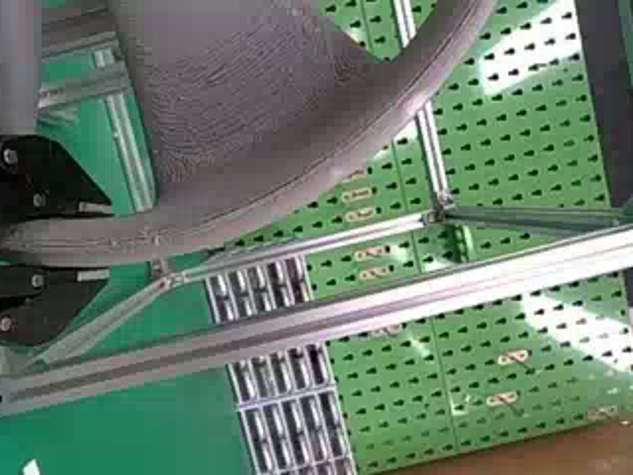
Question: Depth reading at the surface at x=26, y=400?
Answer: 22.9 cm.

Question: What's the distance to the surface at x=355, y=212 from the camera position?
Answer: 107.3 cm.

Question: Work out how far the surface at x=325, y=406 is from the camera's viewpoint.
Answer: 94.2 cm.

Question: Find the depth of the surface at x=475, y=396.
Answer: 114.1 cm.

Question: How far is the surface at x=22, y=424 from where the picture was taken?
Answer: 27.2 cm.

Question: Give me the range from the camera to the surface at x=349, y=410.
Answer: 111.8 cm.

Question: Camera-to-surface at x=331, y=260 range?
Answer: 107.9 cm.

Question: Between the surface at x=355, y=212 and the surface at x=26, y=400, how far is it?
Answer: 89.6 cm.

